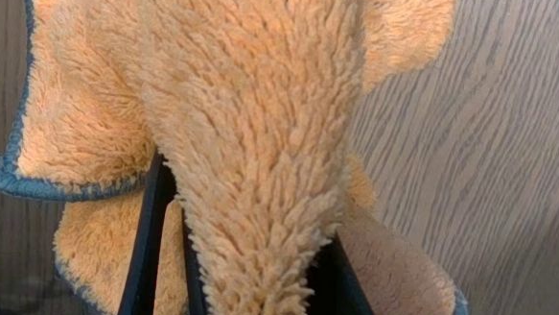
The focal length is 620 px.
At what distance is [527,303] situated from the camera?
57.2 centimetres

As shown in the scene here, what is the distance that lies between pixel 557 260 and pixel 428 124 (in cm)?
17.5

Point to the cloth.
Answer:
[249,60]

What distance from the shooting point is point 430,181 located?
0.511 metres

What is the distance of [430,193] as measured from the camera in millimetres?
515

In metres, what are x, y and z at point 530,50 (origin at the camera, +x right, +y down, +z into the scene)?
(0.174, -0.076, 0.473)

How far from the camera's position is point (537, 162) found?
0.513 m

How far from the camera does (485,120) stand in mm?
493

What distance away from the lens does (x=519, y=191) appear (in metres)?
0.523

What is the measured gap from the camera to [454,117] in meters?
0.489

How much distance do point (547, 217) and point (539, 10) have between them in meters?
0.171

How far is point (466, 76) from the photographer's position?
476 mm

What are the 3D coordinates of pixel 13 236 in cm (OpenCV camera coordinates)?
(-22.6, 6.7, 49.4)
